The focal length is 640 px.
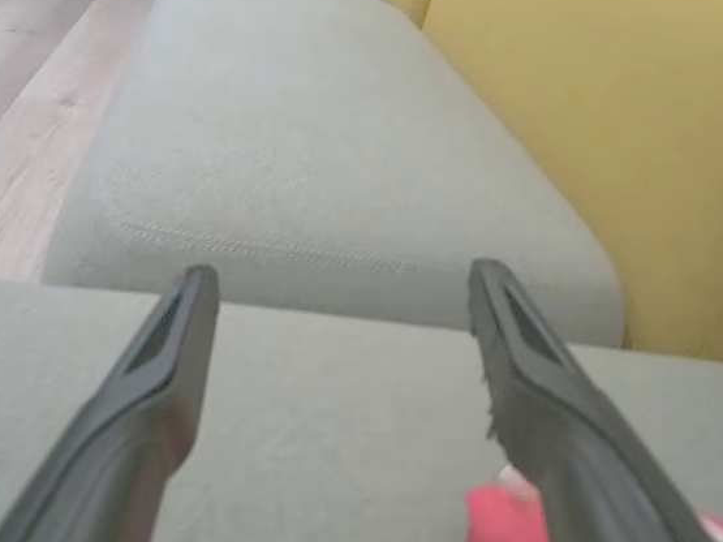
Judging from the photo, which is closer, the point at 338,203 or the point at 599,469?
the point at 599,469

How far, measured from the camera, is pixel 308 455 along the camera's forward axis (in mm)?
316

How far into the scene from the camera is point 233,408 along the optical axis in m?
0.330

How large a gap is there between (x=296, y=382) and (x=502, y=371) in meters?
0.281

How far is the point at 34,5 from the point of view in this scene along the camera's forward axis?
185.8 centimetres

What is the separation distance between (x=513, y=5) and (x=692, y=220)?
0.592 meters

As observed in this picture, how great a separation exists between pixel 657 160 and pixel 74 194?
0.604 metres

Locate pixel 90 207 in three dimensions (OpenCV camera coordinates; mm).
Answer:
(-233, -54, 537)

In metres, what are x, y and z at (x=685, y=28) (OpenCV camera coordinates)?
(0.358, -0.268, 0.690)

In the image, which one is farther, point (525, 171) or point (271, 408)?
point (525, 171)

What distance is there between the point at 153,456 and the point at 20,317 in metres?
0.320

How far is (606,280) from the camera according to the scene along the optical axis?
2.179 ft

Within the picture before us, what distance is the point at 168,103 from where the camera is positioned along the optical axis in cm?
67.0

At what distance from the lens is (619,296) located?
673 mm

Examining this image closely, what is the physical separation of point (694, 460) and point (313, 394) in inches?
9.14

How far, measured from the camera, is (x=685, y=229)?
656mm

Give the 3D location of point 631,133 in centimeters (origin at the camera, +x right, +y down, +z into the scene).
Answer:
(31.8, -16.3, 75.0)

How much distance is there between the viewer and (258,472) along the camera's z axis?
29.9 centimetres

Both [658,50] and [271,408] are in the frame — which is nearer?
[271,408]

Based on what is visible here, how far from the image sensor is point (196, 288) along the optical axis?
0.097 metres

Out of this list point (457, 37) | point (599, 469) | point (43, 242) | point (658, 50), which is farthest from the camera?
point (457, 37)

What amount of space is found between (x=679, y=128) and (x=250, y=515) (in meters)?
0.611

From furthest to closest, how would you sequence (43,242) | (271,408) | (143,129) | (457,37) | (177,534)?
(457,37)
(43,242)
(143,129)
(271,408)
(177,534)
